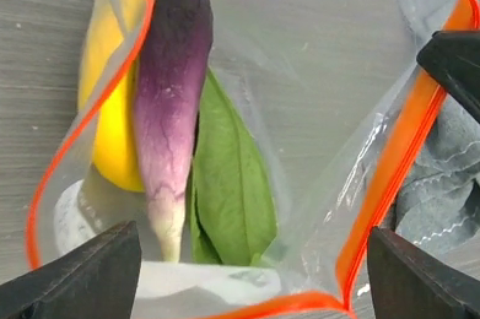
Please say whether the purple eggplant at (178,43) lies to the right of the robot's hand.
(a) Yes
(b) No
(b)

how far is the purple eggplant at (178,43) in front of gripper along the direction its pointing
(a) 15.2 centimeters
(b) 22.8 centimeters
(a)

